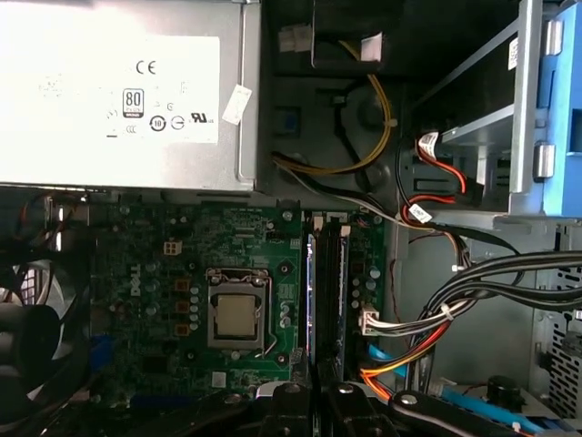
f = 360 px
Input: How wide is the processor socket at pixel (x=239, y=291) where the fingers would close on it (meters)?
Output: Approx. 0.05m
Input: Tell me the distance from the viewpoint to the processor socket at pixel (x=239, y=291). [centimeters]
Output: Approx. 29cm
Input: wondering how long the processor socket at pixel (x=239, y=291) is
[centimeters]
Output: Approx. 7cm
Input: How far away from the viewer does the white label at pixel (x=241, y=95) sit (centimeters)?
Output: Approx. 15cm
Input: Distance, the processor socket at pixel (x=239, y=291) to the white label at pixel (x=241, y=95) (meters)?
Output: Approx. 0.18m
